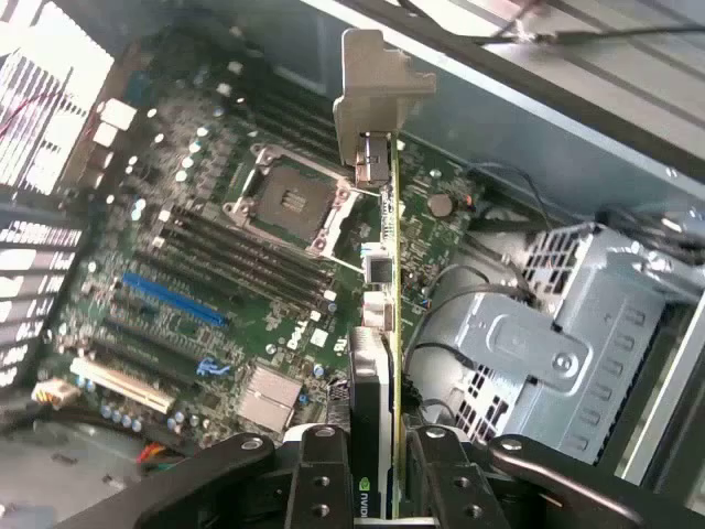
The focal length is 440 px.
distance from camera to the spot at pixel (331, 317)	14.5 inches.
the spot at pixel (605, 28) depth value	16.0 inches.
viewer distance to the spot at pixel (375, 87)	4.8 inches.
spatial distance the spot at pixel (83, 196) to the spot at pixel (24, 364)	5.8 inches.
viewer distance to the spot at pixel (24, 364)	14.0 inches.
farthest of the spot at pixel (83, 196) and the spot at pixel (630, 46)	The spot at pixel (630, 46).
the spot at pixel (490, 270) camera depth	15.4 inches.
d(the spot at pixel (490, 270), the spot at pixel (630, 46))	10.0 inches.
